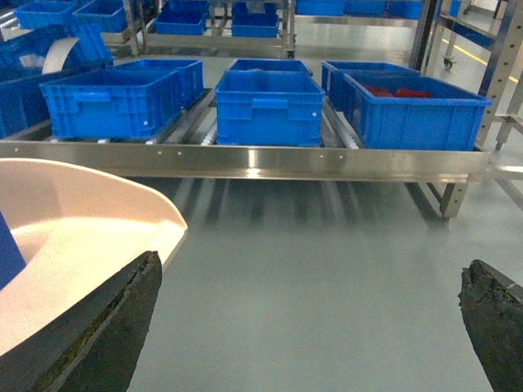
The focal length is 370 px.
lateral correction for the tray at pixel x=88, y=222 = Left.
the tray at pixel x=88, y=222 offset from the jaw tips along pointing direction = 16 centimetres.
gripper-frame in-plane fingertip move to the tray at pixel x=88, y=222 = Left: 17 centimetres, down: 11 centimetres.
